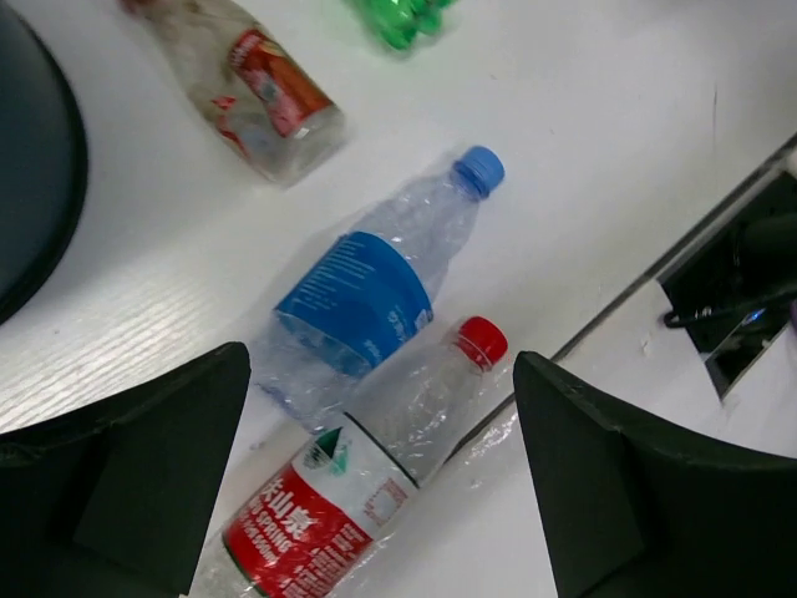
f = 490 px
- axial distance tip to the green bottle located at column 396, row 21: 25.2 cm
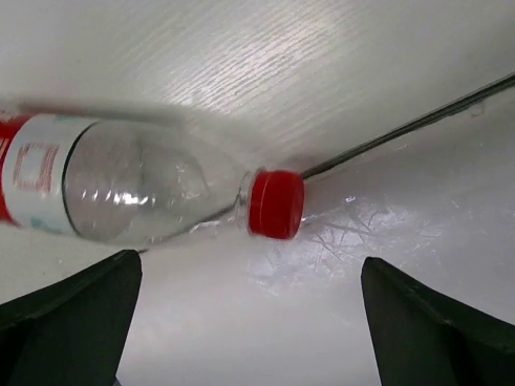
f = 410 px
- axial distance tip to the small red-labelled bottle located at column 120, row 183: 4.2 cm
